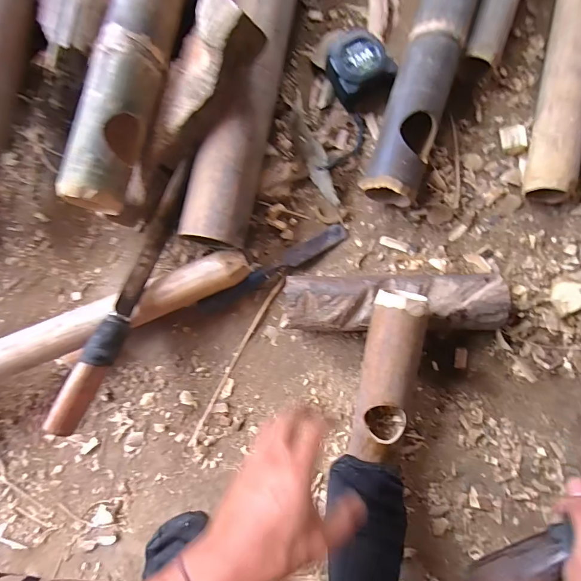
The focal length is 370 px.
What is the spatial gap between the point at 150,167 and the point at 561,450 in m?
0.642

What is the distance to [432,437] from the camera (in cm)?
49.4

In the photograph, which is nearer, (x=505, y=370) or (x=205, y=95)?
(x=205, y=95)

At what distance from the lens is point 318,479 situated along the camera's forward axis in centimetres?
49.1

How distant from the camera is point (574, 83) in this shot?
0.465 m

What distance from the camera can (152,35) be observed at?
0.412 meters

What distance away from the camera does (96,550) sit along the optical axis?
507 mm

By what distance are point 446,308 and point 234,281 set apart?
266 millimetres

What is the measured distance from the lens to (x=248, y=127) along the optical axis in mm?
460

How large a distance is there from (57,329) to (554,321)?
0.633 m

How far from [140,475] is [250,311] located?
0.889ft

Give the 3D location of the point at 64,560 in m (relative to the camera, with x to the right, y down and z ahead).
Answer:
(-0.306, 0.366, 0.507)

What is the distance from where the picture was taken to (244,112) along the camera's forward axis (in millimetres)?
454

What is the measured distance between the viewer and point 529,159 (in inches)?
19.35

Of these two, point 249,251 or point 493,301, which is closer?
point 493,301

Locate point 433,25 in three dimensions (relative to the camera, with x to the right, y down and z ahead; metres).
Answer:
(0.176, -0.327, 0.460)

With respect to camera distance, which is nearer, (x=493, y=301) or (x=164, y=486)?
(x=493, y=301)

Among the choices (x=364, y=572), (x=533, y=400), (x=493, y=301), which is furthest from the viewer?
(x=533, y=400)

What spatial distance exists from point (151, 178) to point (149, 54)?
0.441 ft

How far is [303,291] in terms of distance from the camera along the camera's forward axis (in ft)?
1.497

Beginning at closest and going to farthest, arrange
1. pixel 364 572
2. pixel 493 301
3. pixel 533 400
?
pixel 364 572 → pixel 493 301 → pixel 533 400

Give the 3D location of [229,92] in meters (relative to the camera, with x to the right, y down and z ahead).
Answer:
(-0.071, -0.229, 0.431)

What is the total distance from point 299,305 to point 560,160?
0.367 metres
